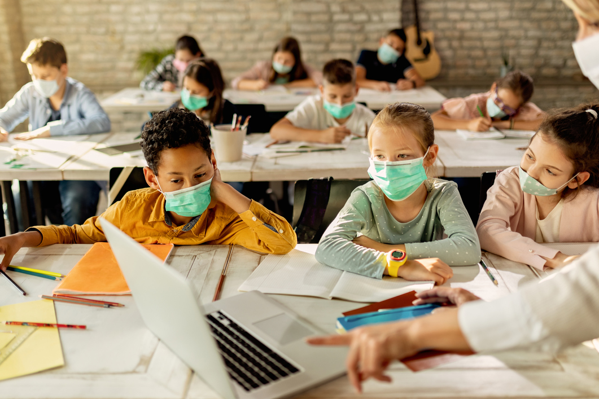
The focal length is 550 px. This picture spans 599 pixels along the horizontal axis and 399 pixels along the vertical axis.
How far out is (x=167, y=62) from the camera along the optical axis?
4688 millimetres

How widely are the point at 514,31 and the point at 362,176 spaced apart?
4.30 m

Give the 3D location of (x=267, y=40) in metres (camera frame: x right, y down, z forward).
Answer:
(-0.33, -1.67, 5.82)

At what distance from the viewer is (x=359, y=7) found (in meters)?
5.55

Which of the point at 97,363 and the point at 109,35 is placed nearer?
the point at 97,363

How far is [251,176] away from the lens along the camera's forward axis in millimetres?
2296

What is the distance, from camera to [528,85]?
2893 mm

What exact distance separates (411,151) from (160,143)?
70 cm

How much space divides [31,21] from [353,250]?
556cm

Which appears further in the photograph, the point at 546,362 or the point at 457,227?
the point at 457,227

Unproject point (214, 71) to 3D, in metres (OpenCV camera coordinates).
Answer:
(-0.45, -0.67, 2.92)

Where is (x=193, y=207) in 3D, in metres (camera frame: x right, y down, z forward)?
(-0.29, 0.02, 1.52)

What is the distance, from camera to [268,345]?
3.34 ft

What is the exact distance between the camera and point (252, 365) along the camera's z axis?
962 millimetres

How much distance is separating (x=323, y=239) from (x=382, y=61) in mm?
3651

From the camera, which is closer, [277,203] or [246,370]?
[246,370]

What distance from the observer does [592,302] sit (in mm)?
757

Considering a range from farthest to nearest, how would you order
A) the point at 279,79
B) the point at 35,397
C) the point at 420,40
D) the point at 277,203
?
the point at 420,40 > the point at 279,79 > the point at 277,203 > the point at 35,397

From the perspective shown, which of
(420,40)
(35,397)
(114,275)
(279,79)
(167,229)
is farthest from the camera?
(420,40)

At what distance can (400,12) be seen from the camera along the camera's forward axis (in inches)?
224

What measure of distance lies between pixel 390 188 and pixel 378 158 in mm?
91

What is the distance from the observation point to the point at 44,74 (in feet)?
9.77

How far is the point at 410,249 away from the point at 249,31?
4832mm
